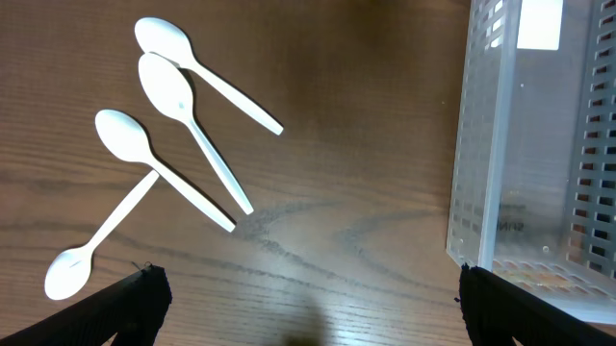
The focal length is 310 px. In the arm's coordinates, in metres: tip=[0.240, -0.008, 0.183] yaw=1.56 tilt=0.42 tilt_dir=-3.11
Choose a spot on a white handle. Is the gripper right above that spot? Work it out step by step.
White handle: pixel (185, 188)
Going straight down, the gripper lands at: (313, 202)
Gap right in the image ≈ -0.120 m
Gap up in the image ≈ 0.012 m
Image right, in the arm's axes = (cos(yaw), sin(yaw)) = (cos(1.56), sin(1.56)) = (0.011, 1.000)
Image up, in the arm's axes = (-sin(yaw), cos(yaw)) = (-1.000, 0.011)
Move = gap right × image right + gap up × image up = -0.120 × (0.011, 1.000) + 0.012 × (-1.000, 0.011) = (-0.013, -0.120) m
Goal = tip + move = (0.240, -0.008) + (-0.013, -0.120) = (0.227, -0.128) m
Length of the move = √((-0.013)² + (-0.120)²) = 0.121 m
Lined up (within 0.02 m)? 0.121 ≥ 0.02, so no
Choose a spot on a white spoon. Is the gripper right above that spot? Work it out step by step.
White spoon: pixel (167, 89)
Going straight down, the gripper lands at: (313, 202)
Gap right in the image ≈ -0.132 m
Gap up in the image ≈ 0.102 m
Image right, in the arm's axes = (cos(yaw), sin(yaw)) = (cos(1.56), sin(1.56)) = (0.011, 1.000)
Image up, in the arm's axes = (-sin(yaw), cos(yaw)) = (-1.000, 0.011)
Move = gap right × image right + gap up × image up = -0.132 × (0.011, 1.000) + 0.102 × (-1.000, 0.011) = (-0.103, -0.131) m
Goal = tip + move = (0.240, -0.008) + (-0.103, -0.131) = (0.137, -0.139) m
Length of the move = √((-0.103)² + (-0.131)²) = 0.167 m
Lined up (within 0.02 m)? 0.167 ≥ 0.02, so no
